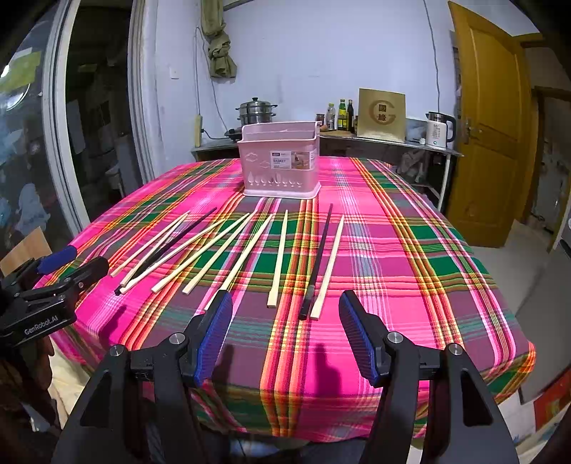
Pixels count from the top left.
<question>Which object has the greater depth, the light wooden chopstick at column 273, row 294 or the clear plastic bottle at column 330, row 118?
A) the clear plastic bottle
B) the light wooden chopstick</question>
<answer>A</answer>
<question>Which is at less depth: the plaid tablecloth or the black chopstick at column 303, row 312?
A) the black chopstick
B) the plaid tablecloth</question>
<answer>B</answer>
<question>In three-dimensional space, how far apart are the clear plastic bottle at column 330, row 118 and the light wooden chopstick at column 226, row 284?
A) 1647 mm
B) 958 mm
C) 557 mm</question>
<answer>A</answer>
